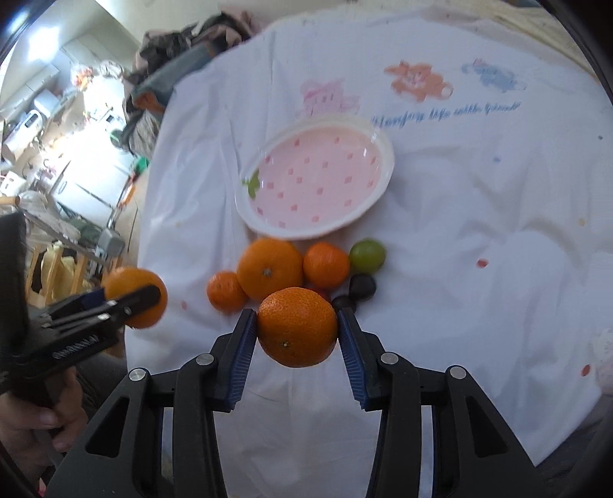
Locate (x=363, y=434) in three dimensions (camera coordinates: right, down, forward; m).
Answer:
(0.048, 0.130, 0.130)

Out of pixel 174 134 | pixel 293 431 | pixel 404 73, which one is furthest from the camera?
pixel 174 134

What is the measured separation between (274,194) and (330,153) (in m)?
0.092

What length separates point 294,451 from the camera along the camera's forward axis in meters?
0.141

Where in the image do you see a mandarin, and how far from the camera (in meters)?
(295, 337), 0.105 meters

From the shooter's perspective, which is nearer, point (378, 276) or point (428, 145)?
point (378, 276)

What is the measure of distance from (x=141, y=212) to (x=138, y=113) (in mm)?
1195

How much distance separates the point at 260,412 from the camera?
0.168 m

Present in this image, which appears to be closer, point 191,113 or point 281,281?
point 281,281

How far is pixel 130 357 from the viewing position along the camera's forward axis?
25.0 cm

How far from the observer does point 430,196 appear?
204 mm

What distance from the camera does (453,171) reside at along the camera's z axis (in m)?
0.201

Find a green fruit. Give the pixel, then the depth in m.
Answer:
[367, 255], 0.196 m

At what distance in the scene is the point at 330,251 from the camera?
0.202m

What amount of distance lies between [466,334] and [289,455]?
6.67 inches

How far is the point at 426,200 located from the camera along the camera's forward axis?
20.5cm

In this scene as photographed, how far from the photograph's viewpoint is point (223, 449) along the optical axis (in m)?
0.158

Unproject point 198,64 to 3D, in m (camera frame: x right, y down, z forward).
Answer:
(-0.321, -0.621, 0.529)

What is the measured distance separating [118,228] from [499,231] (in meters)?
2.468
